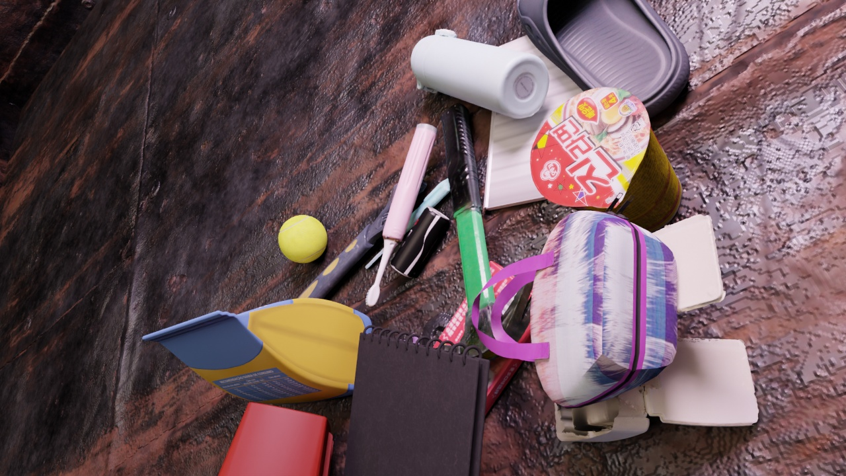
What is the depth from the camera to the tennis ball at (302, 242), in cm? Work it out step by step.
Edges: (277, 239), (327, 239)
Real size across the view ≈ 6.8 cm
Size in the image = 327 - 277 = 50 px
Focal length ≈ 610 px
Depth = focal length × real size / size in the image = 610 × 6.8 / 50 = 83.0 cm
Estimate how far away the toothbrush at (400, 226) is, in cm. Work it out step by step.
Edges: (428, 123), (367, 306)
Real size across the view ≈ 22.1 cm
Size in the image = √((428 - 367)² + (306 - 123)²) = 193 px
Depth = focal length × real size / size in the image = 610 × 22.1 / 193 = 69.8 cm
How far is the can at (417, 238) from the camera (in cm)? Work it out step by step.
Edges: (441, 212), (400, 274)
Real size across the view ≈ 8.5 cm
Size in the image = √((441 - 400)² + (274 - 212)²) = 74 px
Depth = focal length × real size / size in the image = 610 × 8.5 / 74 = 70.1 cm
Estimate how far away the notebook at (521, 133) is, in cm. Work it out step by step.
Edges: (526, 35), (501, 207)
Real size across the view ≈ 18.5 cm
Size in the image = √((526 - 501)² + (207 - 35)²) = 174 px
Depth = focal length × real size / size in the image = 610 × 18.5 / 174 = 64.9 cm
